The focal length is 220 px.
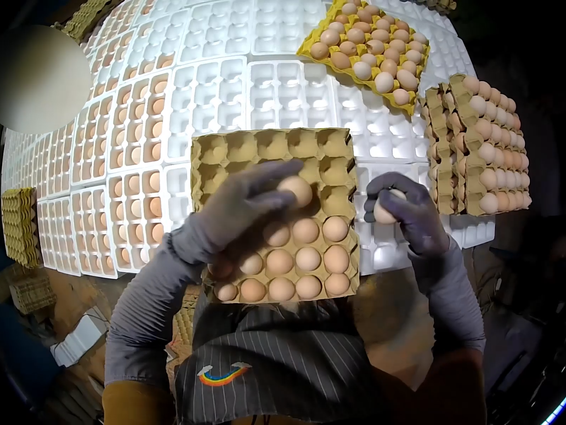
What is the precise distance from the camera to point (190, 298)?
688 mm

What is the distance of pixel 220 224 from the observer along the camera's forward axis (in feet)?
0.795

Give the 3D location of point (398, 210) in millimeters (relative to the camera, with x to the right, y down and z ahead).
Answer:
(134, -2, 227)

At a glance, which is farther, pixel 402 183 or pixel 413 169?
pixel 413 169

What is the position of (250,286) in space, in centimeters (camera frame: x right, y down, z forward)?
(-5.6, 12.5, 34.8)

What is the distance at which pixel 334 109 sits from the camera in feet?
1.333

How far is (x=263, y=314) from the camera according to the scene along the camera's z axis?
0.393 m

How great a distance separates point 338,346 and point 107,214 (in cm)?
56.0

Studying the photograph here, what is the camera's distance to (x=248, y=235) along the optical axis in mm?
340

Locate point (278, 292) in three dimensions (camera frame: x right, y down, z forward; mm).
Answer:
(-8, 132, 344)

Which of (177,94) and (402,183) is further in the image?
(177,94)

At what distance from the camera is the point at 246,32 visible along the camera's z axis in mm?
392

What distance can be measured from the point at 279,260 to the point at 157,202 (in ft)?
0.961

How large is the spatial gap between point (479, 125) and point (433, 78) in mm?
272

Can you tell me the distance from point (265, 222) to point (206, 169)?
132 millimetres

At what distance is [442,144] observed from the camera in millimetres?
360

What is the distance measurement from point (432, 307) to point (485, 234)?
1.395 ft

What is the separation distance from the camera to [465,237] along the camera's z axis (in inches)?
17.63

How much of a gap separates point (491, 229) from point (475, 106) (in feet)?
1.434

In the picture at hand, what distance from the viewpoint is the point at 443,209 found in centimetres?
37.8
